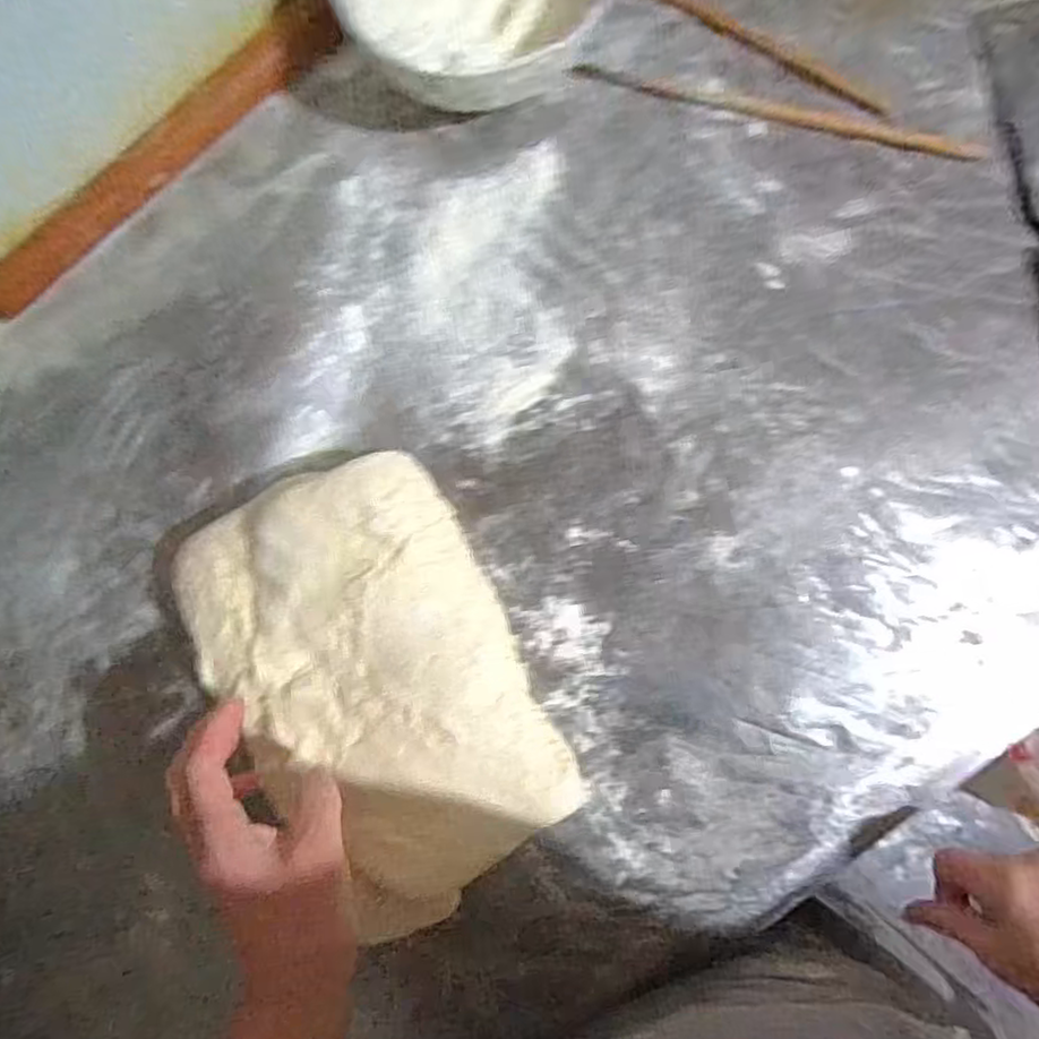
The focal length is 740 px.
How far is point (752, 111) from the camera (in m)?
0.428
